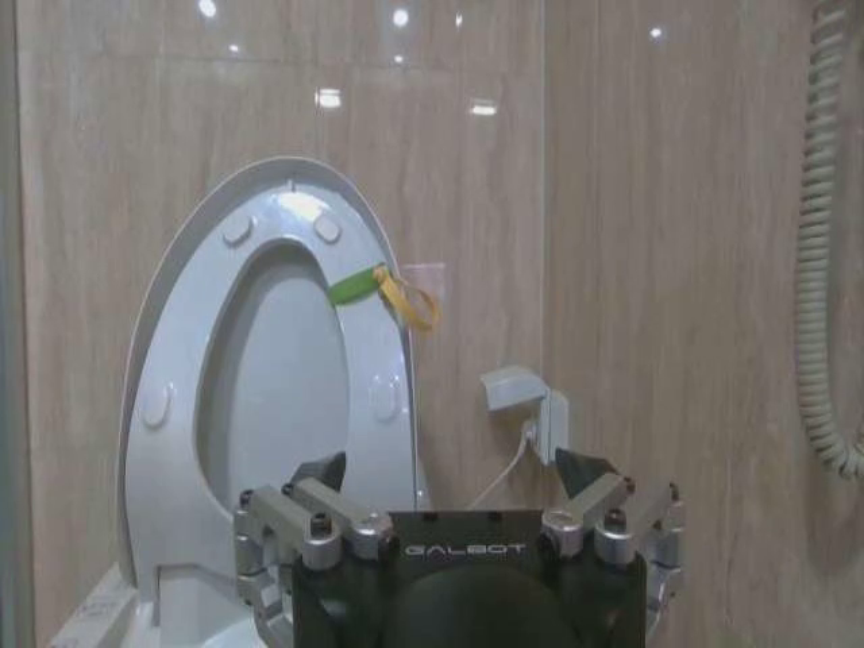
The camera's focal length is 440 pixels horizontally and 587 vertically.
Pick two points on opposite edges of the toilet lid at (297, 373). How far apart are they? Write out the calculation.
Actual size ≈ 36.6 cm
Edges: (126, 383), (410, 368)
Apparent size = sqrt((410 - 126)^2 + (383 - 368)^2) = 284 px
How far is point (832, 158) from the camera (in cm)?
30.3
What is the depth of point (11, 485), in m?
0.854
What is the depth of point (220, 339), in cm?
60.5
